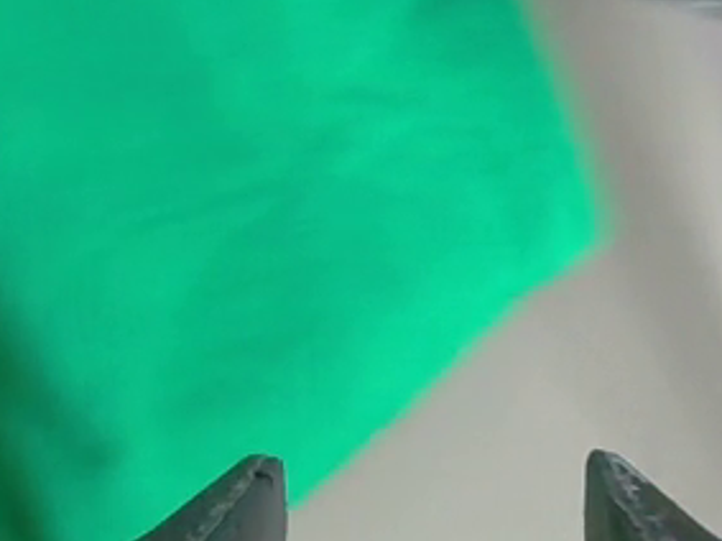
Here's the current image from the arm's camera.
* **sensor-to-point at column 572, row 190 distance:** 33.6 cm
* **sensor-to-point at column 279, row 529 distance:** 14.1 cm
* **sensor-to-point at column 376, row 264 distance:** 27.5 cm
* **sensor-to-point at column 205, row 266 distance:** 23.8 cm
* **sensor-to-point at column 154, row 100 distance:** 23.8 cm
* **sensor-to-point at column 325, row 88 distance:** 27.4 cm
